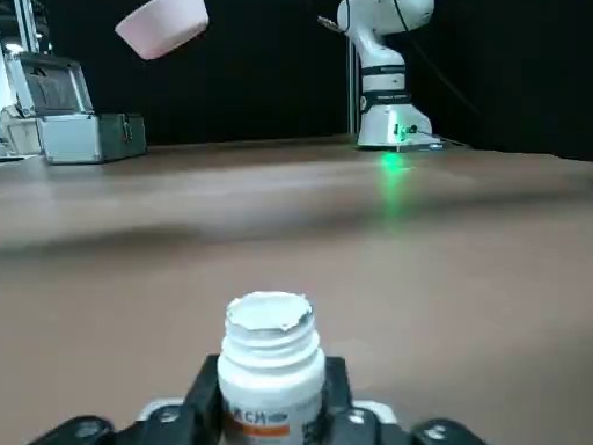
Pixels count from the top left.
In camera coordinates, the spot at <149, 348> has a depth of 227 millimetres.
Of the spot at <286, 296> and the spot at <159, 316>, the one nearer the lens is the spot at <286, 296>.
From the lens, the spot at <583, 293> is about 266 millimetres away.
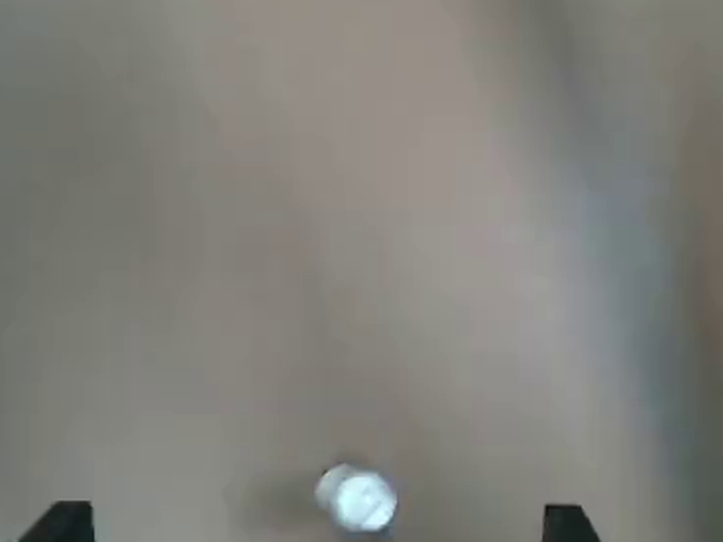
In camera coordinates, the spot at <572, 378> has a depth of 637 millimetres.
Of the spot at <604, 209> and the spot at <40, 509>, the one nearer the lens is the spot at <40, 509>.
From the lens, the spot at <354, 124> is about 556 millimetres away.
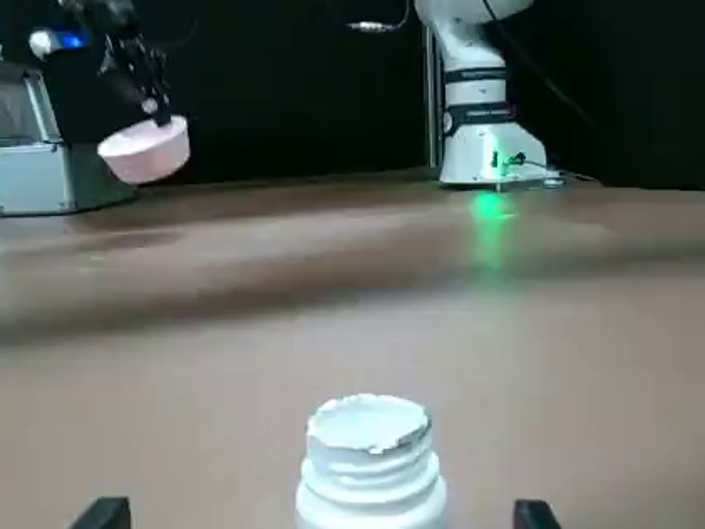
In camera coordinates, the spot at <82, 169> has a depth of 1183 millimetres.
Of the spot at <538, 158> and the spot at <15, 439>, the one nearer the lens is the spot at <15, 439>.
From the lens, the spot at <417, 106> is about 1855 millimetres away.
